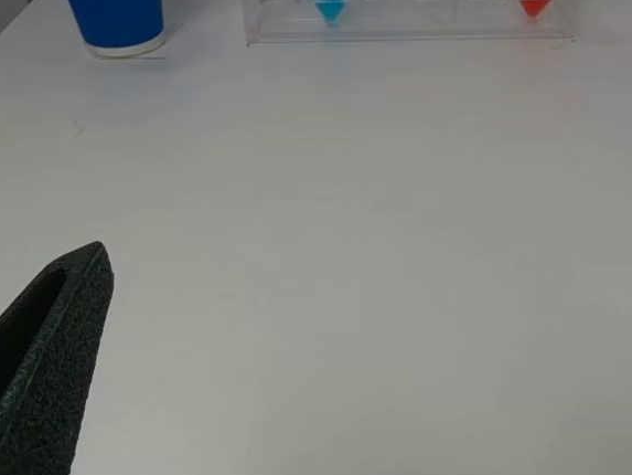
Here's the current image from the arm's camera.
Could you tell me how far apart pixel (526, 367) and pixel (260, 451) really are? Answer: 112 millimetres
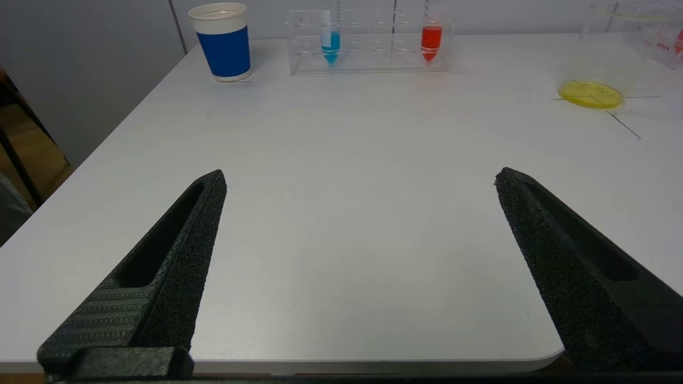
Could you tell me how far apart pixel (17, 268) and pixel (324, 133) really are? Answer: 303 millimetres
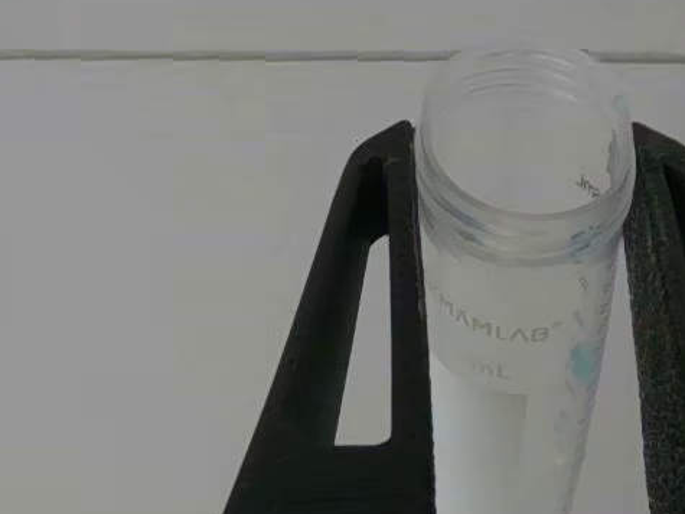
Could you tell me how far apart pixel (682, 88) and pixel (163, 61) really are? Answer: 251 millimetres
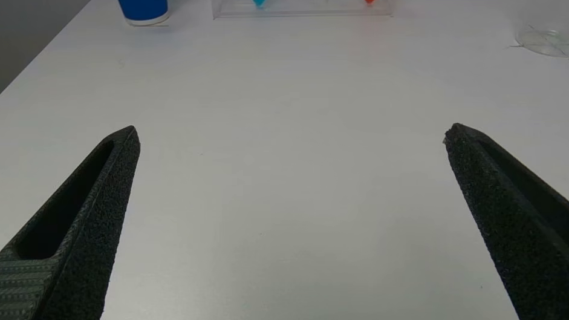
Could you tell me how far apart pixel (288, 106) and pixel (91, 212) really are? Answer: 300 millimetres
